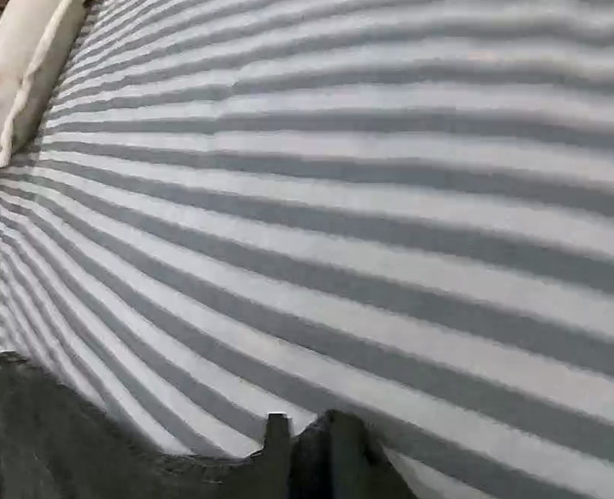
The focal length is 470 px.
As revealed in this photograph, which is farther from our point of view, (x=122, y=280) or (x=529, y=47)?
(x=122, y=280)

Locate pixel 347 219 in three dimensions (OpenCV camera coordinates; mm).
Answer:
(13, -9, 147)

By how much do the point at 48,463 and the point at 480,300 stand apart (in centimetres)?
23.9

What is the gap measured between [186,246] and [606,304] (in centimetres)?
16.2

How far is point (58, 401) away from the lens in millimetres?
229

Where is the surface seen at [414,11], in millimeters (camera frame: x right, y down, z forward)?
(39, -89, 154)

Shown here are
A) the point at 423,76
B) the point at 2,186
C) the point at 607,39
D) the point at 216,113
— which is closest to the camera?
the point at 607,39

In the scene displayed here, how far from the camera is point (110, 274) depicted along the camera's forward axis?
0.241 m

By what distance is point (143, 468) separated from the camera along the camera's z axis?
16.6 cm

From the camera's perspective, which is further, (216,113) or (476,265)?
(216,113)

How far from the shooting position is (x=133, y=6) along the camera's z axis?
1.235 ft

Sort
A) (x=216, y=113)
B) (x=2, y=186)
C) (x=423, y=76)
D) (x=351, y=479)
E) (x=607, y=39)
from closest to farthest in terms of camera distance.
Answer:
(x=351, y=479)
(x=607, y=39)
(x=423, y=76)
(x=216, y=113)
(x=2, y=186)

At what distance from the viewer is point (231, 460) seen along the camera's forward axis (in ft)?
0.489

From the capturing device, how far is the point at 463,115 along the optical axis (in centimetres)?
13.0

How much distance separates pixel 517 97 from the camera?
0.120 meters

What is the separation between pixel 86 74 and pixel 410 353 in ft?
1.387

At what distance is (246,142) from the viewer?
7.54 inches

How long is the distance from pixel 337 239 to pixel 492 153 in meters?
0.055

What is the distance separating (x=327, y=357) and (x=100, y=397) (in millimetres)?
147

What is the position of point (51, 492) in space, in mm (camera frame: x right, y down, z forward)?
(-143, 130, 204)

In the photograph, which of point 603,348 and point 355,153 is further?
point 355,153

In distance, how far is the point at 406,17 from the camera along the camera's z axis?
15.5 cm

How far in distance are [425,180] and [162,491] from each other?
143mm
